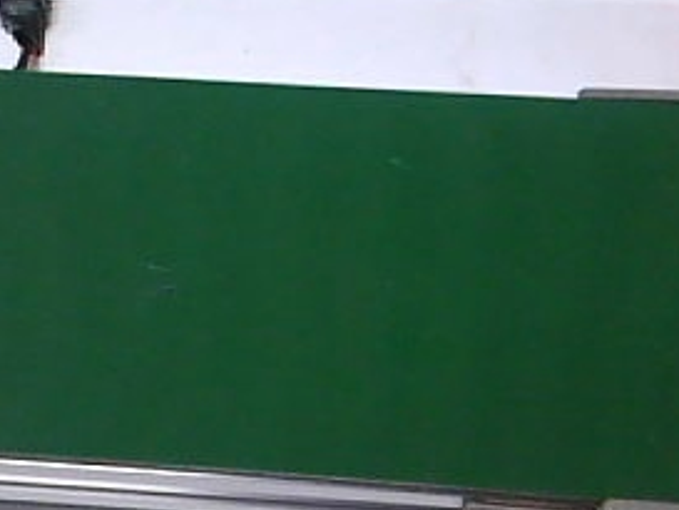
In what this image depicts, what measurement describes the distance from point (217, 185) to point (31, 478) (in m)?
0.11

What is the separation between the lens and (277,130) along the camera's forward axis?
0.39m

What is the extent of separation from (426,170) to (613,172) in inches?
2.22

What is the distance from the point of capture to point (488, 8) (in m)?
0.54

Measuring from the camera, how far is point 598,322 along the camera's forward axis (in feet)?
1.11

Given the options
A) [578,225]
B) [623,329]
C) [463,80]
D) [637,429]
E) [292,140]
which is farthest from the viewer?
[463,80]

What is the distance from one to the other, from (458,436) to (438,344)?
0.03 meters

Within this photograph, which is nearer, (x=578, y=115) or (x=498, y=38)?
(x=578, y=115)

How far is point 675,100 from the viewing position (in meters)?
0.40

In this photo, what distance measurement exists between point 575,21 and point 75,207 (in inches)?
10.19

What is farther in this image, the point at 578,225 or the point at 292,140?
the point at 292,140

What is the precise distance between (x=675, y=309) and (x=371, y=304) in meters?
0.08

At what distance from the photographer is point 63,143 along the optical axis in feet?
1.27

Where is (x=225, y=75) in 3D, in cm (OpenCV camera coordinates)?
(-4.8, -7.4, 51.2)

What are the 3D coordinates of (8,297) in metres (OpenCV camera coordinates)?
(-0.094, 0.012, 0.346)

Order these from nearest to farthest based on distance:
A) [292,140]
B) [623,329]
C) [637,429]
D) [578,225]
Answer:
[637,429], [623,329], [578,225], [292,140]

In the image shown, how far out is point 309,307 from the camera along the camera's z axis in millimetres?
344

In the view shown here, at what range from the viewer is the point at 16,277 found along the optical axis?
0.35 m

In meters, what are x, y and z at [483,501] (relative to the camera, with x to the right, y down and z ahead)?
(0.036, 0.061, 0.304)

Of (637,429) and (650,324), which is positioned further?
(650,324)

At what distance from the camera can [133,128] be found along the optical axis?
0.39m

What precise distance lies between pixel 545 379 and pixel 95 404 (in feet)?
0.39

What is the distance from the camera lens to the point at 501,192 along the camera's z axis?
37.2 centimetres
